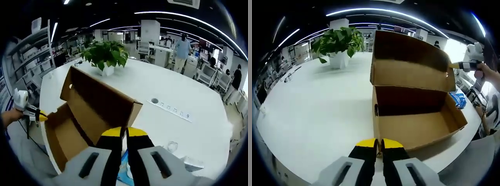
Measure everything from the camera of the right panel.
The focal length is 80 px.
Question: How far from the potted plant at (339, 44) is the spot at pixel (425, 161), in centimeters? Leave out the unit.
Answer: 61.8

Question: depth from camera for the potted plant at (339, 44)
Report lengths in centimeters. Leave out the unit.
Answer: 33.2

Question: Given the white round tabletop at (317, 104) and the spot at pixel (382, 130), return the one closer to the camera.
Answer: spot at pixel (382, 130)

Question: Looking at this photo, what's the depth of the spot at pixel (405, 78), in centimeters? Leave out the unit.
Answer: 23.0

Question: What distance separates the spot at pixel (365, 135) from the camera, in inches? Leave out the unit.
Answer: 7.9

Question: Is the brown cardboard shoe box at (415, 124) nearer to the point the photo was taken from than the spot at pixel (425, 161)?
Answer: No.

